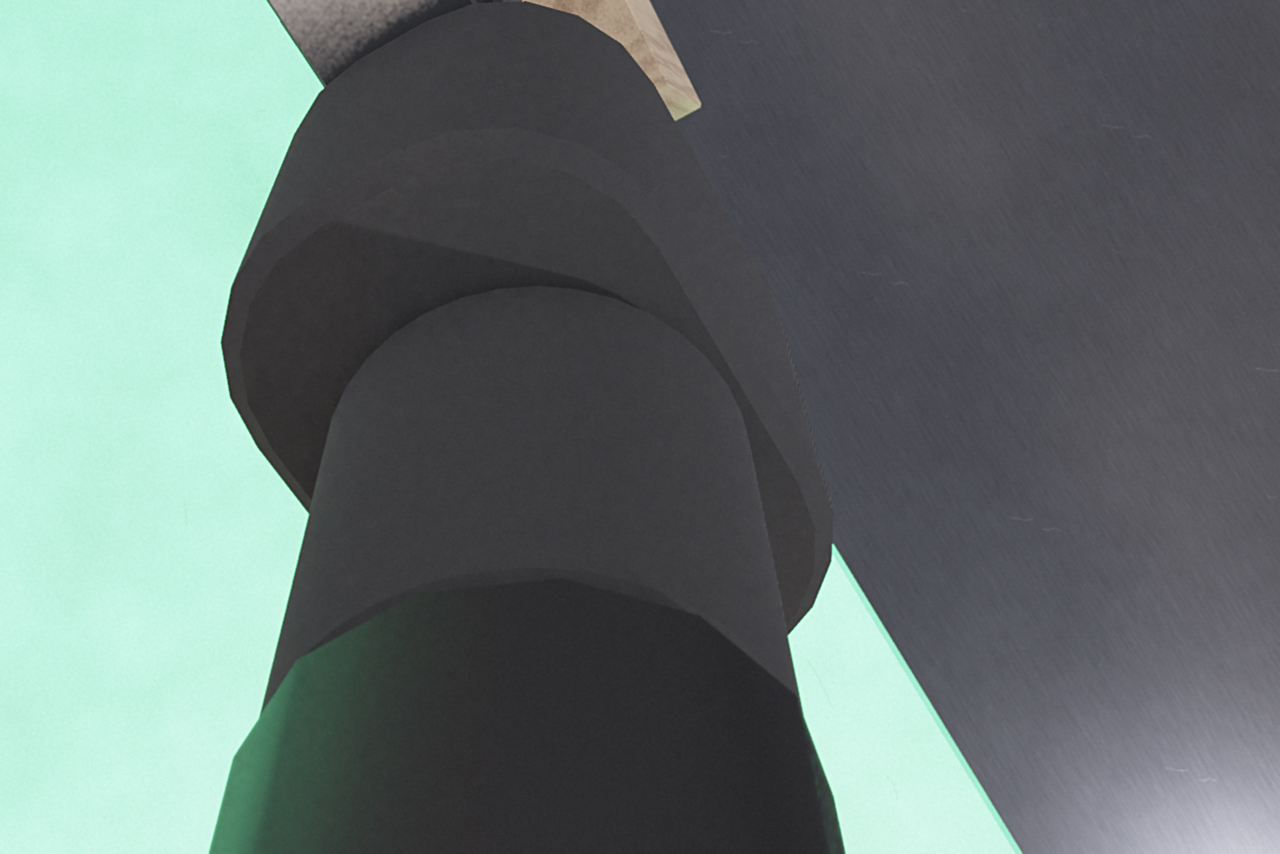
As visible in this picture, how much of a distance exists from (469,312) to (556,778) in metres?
0.073

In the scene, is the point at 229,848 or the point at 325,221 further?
the point at 325,221

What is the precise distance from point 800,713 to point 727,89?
4.315ft

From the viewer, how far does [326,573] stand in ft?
0.456

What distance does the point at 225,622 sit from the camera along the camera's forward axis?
55.1 cm

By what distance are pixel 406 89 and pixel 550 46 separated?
0.019m

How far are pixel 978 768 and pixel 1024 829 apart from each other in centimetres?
6.1

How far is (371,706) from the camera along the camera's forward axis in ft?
0.377

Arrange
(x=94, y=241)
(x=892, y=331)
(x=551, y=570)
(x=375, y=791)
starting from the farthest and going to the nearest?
1. (x=892, y=331)
2. (x=94, y=241)
3. (x=551, y=570)
4. (x=375, y=791)

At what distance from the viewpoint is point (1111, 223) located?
139.8 centimetres

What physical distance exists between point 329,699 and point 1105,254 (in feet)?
4.431

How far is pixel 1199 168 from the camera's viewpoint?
4.596 feet

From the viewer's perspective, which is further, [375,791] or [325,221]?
[325,221]

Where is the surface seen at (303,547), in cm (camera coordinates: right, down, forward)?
(-3.1, 1.1, 15.4)

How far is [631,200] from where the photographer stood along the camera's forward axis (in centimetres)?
17.2

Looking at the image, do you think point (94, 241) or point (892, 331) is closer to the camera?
point (94, 241)

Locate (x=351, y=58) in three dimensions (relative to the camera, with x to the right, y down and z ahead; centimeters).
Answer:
(-3.7, -4.7, 21.7)

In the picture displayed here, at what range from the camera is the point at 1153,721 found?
137.3 centimetres

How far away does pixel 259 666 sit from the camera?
1.806 feet

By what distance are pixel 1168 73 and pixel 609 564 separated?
138.5 cm

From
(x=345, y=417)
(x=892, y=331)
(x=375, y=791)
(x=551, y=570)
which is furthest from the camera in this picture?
(x=892, y=331)

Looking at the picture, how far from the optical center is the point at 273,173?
0.560m

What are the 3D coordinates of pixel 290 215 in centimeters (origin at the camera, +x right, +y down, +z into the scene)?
(-3.6, -2.2, 17.3)
